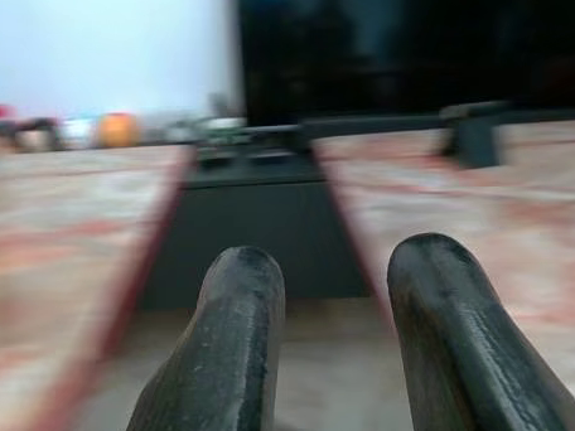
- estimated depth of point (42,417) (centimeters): 26.3
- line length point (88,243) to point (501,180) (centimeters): 43.6
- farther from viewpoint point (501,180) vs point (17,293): point (501,180)
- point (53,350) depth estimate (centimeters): 32.1
